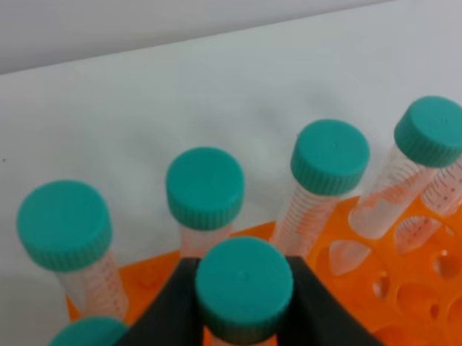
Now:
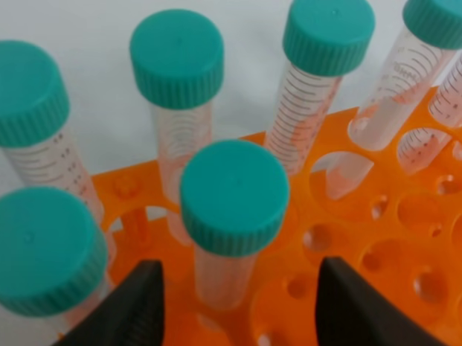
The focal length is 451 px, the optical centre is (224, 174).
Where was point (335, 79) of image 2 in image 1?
[336, 197]
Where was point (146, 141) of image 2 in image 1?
[160, 214]
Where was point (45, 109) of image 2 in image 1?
[98, 244]
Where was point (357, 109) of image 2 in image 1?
[358, 198]
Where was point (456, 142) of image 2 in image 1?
[446, 227]
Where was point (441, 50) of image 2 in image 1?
[427, 168]
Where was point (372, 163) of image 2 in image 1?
[369, 249]
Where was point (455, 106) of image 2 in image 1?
[445, 198]
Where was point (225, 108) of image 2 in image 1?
hidden
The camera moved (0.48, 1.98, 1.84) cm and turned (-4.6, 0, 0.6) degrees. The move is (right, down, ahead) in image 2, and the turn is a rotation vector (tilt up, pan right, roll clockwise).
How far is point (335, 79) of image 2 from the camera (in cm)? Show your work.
Match in image 1: (336, 197)
Lens distortion: small
With the camera's turn undone = (336, 197) rotated by (4.6, 0, -0.6) degrees = (336, 160)
Disparity in y = 160 − 79 = 81 px
Pixels from centre = 160 − 174 = -14 px
Depth = (focal length × move down − pixels from centre × move ahead) ÷ disparity = (451 × 1.98 − (-14) × 1.84) ÷ 81 = (892.98 − (-25.76)) ÷ 81 = 918.74 ÷ 81 = 11.3 cm
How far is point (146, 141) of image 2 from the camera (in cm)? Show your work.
Match in image 1: (160, 214)
Lens distortion: small
With the camera's turn undone = (160, 214) rotated by (4.6, 0, -0.6) degrees = (160, 178)
Disparity in y = 178 − 141 = 37 px
Pixels from centre = 178 − 174 = 4 px
Depth = (focal length × move down − pixels from centre × move ahead) ÷ disparity = (451 × 1.98 − 4 × 1.84) ÷ 37 = (892.98 − 7.36) ÷ 37 = 885.62 ÷ 37 = 23.9 cm
